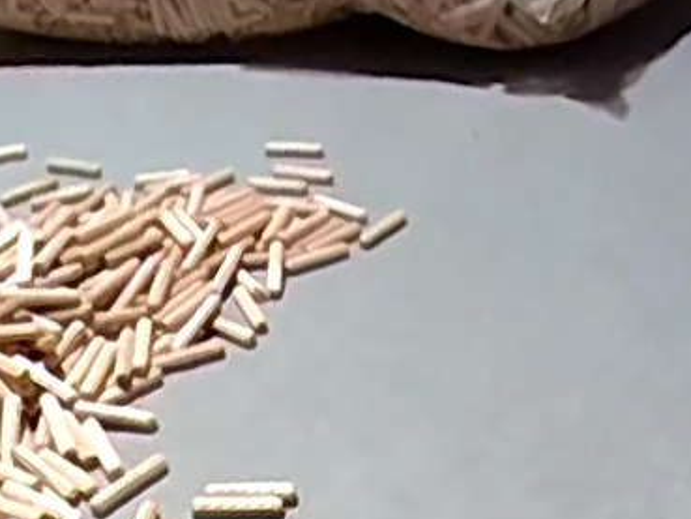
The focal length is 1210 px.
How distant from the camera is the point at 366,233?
0.540 metres

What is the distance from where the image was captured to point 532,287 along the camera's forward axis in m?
0.492

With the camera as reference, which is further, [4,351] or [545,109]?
[545,109]

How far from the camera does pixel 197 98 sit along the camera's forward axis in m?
0.673

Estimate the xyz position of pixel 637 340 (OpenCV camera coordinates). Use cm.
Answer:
(10.9, 3.0, 45.0)

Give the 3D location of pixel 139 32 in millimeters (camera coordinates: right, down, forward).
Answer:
(-123, -136, 724)

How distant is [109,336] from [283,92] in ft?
0.779

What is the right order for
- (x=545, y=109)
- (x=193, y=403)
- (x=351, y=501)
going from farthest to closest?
(x=545, y=109)
(x=193, y=403)
(x=351, y=501)

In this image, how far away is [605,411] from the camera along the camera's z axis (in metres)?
0.424

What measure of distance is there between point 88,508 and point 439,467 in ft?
0.378

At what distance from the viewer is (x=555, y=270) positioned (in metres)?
0.501

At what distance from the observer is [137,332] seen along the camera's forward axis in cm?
46.6

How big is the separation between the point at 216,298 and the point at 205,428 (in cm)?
6.9

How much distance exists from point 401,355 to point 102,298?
11.9cm

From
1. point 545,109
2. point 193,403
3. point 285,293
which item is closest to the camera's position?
point 193,403

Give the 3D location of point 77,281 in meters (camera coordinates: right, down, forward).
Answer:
(-0.105, 0.009, 0.478)

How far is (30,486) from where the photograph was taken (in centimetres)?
39.7

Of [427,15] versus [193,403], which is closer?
[193,403]

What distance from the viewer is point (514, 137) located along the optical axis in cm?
61.9

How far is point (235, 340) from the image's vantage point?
0.475 metres

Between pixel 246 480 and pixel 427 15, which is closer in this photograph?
pixel 246 480

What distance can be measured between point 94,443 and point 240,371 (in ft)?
0.204

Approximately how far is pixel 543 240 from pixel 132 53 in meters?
0.322
